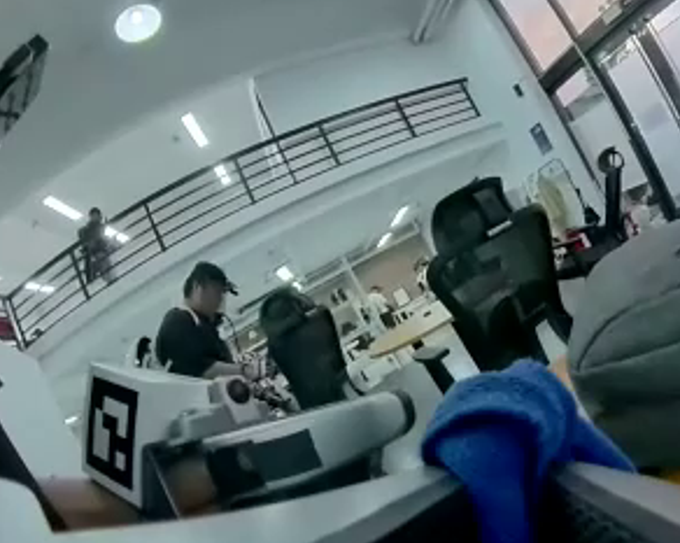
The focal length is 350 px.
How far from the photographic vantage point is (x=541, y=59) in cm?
422.4

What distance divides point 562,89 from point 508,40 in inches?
46.44

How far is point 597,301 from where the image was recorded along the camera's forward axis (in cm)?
24.0

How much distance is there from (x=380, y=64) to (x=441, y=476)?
21.719 ft

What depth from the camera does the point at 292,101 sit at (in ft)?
18.18

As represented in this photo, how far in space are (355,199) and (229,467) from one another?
5285 mm

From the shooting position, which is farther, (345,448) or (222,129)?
(222,129)

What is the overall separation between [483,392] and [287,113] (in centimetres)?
601.2

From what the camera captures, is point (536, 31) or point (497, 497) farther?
point (536, 31)

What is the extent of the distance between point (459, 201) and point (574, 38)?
14.841 feet

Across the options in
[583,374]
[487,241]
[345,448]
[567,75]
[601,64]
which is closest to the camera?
[345,448]

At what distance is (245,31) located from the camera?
200.98 inches

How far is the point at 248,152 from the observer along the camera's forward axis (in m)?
5.35

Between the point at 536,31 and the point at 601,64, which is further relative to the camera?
the point at 536,31

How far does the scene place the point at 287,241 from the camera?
18.785 ft

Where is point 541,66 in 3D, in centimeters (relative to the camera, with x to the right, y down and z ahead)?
(271.7, -320.9, 428.9)

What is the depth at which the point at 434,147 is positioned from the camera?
5.31 meters

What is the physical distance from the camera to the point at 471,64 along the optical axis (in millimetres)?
5284

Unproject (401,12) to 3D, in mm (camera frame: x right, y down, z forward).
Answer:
(676, -4416, 5394)

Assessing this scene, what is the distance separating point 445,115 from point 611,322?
19.752ft

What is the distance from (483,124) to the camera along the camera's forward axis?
208.53 inches

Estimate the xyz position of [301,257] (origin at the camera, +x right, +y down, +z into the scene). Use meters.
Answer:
(-0.618, -0.223, 6.033)

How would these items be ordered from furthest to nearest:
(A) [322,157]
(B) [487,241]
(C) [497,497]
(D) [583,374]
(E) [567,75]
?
(A) [322,157] → (E) [567,75] → (B) [487,241] → (D) [583,374] → (C) [497,497]
